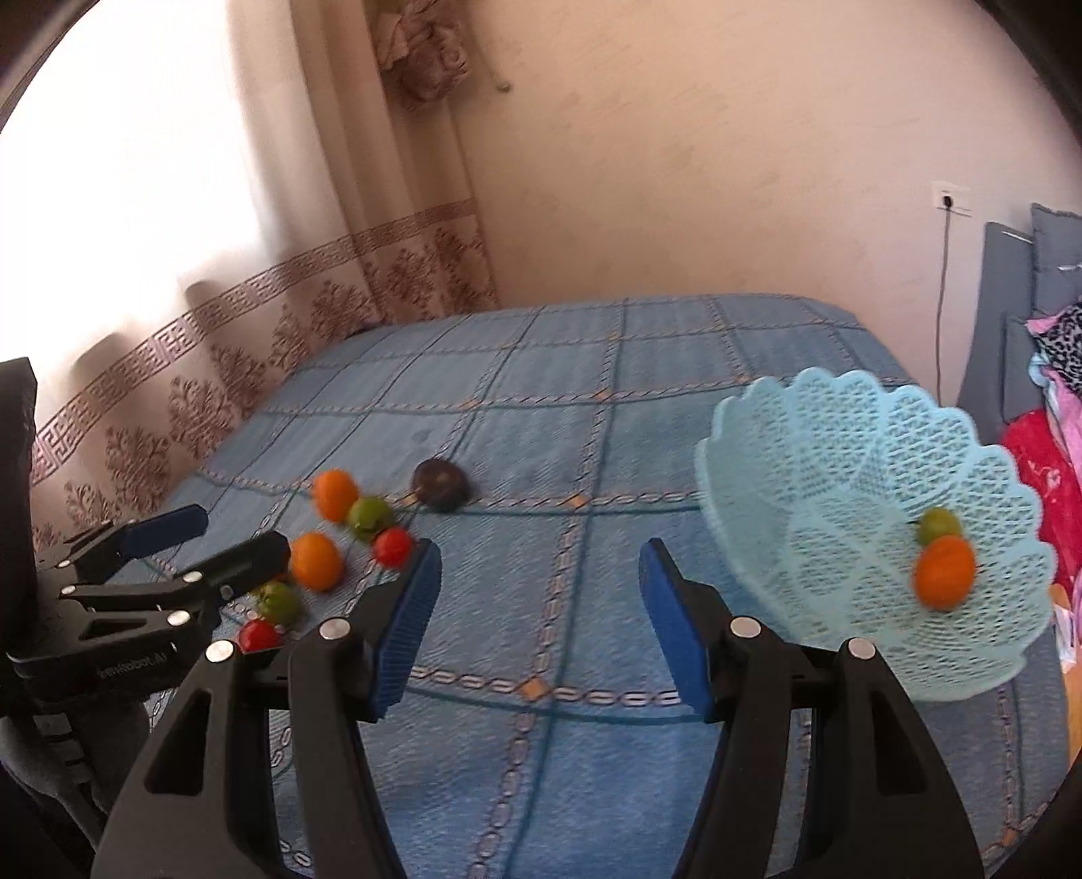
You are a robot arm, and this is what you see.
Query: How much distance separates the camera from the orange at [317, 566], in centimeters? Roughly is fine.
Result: around 23 centimeters
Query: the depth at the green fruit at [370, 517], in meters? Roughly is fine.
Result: around 0.26 meters
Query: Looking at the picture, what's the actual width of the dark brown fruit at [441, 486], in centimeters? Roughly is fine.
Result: around 4 centimeters
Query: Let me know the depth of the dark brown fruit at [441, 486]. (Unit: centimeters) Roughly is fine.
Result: around 28 centimeters
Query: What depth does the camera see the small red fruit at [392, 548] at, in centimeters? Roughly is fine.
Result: around 24 centimeters
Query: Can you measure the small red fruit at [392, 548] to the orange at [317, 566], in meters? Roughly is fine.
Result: around 0.05 meters
